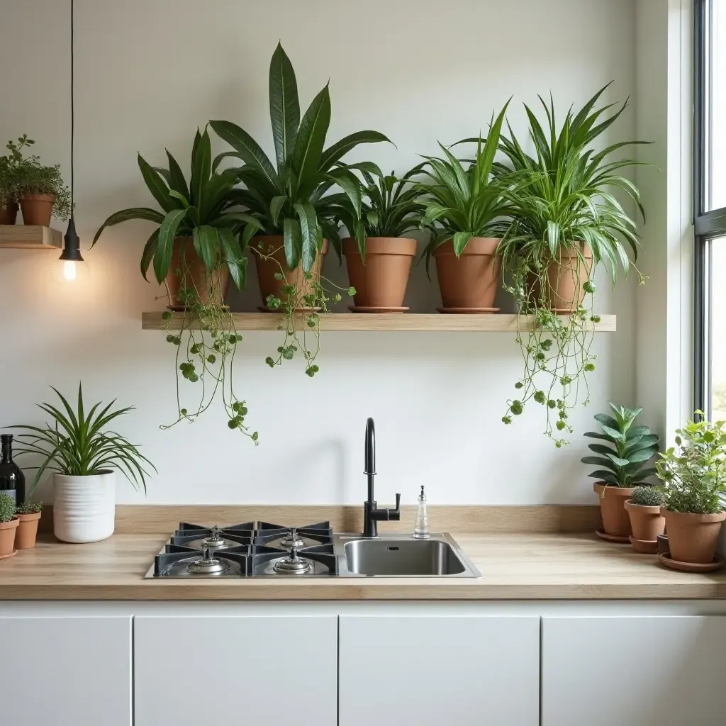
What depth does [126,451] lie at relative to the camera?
110 inches

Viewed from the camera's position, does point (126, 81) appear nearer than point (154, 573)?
No

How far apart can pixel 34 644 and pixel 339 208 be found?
1.57 metres

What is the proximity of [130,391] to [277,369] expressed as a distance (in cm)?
52

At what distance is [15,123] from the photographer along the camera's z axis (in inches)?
108

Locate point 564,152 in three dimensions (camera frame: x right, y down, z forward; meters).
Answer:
(0.65, -0.68, 2.57)

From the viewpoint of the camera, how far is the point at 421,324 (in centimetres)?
255

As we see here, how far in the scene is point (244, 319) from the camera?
2539mm

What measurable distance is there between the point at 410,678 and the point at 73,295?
169 centimetres

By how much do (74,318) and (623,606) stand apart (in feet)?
6.59

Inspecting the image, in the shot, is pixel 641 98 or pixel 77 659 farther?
pixel 641 98

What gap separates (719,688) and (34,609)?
190 cm

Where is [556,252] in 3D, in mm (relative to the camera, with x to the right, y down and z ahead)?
(617, -352, 2539)

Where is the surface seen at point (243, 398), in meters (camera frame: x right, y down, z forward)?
(-0.42, 0.13, 2.81)

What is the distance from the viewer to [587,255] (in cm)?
262

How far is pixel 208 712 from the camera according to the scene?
2.17 m

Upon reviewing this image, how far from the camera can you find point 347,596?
2168 mm

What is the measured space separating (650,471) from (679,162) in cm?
105

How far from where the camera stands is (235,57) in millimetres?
2785

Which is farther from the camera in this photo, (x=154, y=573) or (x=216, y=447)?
(x=216, y=447)

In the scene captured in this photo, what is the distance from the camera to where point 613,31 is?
2.85 meters
